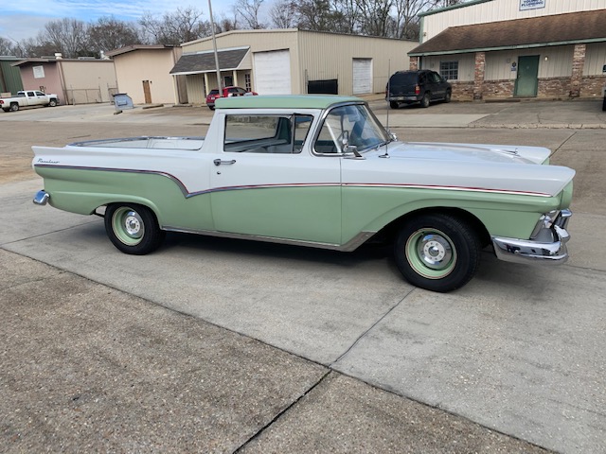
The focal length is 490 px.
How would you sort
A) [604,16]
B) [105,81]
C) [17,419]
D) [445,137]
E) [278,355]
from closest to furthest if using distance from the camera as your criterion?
[17,419] → [278,355] → [445,137] → [604,16] → [105,81]

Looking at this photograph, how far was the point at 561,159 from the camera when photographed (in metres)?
10.5

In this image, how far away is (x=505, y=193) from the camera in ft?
12.5

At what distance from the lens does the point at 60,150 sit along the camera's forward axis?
18.8 ft

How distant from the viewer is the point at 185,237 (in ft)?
20.9

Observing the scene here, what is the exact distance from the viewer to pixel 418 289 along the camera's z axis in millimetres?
4395

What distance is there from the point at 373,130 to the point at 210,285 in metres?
2.30

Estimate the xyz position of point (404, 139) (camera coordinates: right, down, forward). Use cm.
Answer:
(324, -279, 1557)

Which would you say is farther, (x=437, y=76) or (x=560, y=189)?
(x=437, y=76)

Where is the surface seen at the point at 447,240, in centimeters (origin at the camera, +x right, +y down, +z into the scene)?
(123, 12, 416)

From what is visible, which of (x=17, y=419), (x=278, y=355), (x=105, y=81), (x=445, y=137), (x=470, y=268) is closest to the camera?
(x=17, y=419)

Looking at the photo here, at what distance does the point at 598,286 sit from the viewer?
14.3ft

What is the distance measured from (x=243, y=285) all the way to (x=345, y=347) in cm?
149

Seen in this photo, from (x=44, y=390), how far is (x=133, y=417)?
73 centimetres

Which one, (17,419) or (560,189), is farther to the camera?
(560,189)

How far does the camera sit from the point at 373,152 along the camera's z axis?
15.2 ft

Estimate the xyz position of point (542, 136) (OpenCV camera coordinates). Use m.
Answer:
(6.95, -2.63, 14.20)

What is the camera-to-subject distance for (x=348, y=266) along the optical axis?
5.04 metres

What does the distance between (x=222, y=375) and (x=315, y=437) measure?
2.80 feet

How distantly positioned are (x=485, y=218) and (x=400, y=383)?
1.61m

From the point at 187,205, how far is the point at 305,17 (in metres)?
59.3

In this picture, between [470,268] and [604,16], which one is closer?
[470,268]

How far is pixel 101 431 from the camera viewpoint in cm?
271
